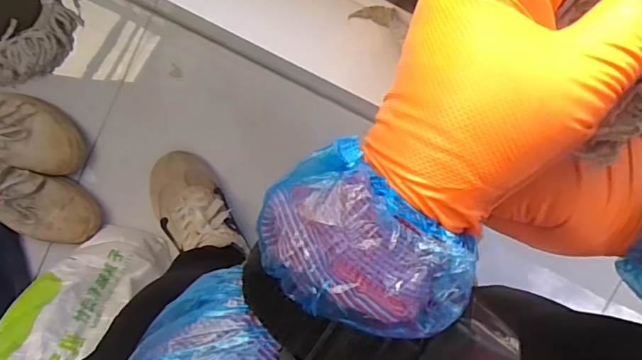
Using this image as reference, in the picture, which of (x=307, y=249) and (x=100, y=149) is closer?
(x=307, y=249)

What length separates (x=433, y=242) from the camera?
160mm

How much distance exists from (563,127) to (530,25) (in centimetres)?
3.3

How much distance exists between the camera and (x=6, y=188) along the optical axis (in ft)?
1.884

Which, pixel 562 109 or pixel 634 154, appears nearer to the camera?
pixel 562 109

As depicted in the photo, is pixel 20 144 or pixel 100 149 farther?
pixel 100 149

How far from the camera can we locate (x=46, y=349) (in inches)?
18.03

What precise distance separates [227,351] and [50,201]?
55.0cm

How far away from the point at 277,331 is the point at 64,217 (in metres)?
0.567

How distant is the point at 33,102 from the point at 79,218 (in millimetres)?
172

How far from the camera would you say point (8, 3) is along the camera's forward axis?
59.5 centimetres

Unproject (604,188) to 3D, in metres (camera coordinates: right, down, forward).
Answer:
(0.148, 0.004, 0.263)

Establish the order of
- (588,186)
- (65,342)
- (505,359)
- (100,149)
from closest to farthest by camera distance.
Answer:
(505,359), (588,186), (65,342), (100,149)

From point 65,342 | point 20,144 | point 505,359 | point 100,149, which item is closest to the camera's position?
point 505,359

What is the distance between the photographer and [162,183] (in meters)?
0.634

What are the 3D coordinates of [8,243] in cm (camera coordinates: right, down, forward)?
(-45.4, 9.2, 67.3)

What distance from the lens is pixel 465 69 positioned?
153 millimetres

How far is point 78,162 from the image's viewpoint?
2.087 feet

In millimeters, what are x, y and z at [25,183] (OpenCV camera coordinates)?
(-388, 4, 604)

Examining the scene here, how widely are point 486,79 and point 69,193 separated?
0.632 metres

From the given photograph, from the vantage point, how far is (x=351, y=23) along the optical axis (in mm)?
288

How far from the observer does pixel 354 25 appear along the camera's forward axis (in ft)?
0.946
